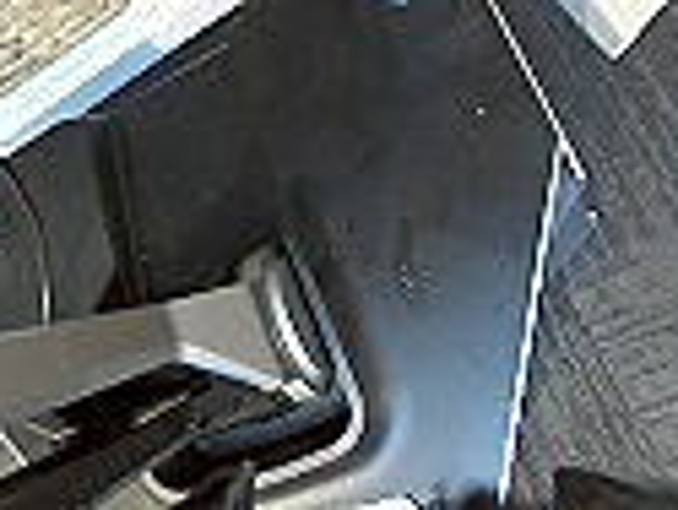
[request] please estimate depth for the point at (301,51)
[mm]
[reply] Maybe 455 mm.
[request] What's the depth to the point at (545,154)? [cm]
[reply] 38.6 cm or so.
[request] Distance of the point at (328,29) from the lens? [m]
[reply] That's 0.448 m.
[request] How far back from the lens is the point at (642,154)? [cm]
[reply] Around 63.6 cm.
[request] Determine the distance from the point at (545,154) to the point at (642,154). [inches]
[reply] It's about 13.7 in.
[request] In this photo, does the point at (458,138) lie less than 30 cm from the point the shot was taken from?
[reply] no
